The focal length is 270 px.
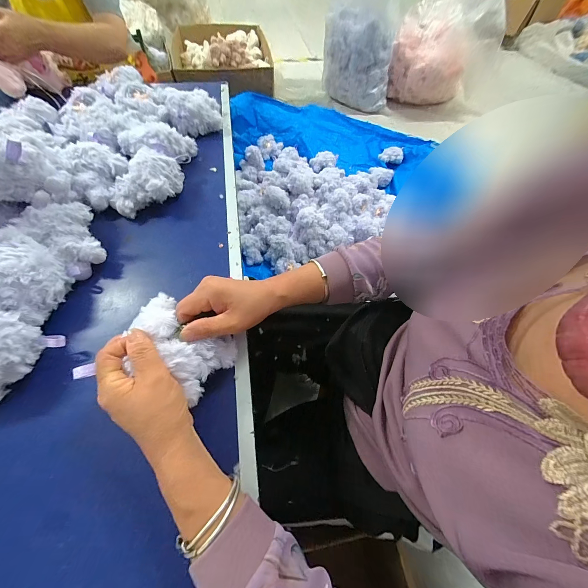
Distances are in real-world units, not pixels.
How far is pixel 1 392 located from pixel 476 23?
2.27 metres

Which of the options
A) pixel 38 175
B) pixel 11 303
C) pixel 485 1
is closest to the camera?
pixel 11 303

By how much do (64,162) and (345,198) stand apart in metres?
0.91

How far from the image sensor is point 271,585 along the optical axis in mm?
210

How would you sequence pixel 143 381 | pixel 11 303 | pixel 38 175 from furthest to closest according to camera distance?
pixel 38 175
pixel 11 303
pixel 143 381

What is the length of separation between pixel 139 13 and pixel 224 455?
1866mm

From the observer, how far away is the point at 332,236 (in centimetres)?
105.1

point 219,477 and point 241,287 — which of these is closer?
point 219,477

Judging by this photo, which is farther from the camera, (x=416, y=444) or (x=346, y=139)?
(x=346, y=139)

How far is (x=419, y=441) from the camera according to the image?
0.820 ft

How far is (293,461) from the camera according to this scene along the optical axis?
1.514 ft

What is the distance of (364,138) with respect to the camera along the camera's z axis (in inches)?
58.05

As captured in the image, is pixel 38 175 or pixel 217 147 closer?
pixel 38 175

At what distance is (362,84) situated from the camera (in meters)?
1.56

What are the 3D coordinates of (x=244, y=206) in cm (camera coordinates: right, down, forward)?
(-20.4, -36.5, 111.0)

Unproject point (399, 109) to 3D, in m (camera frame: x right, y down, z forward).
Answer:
(0.641, -1.121, 1.630)

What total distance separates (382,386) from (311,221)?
79.5 centimetres

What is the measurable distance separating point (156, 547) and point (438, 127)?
2291 mm

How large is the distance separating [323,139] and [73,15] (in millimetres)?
1030

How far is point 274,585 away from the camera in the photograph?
211 millimetres

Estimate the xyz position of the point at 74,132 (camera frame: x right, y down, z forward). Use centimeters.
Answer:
(-43.1, -31.7, 52.5)

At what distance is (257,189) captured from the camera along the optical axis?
3.804 ft

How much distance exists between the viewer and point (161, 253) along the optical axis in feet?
1.46
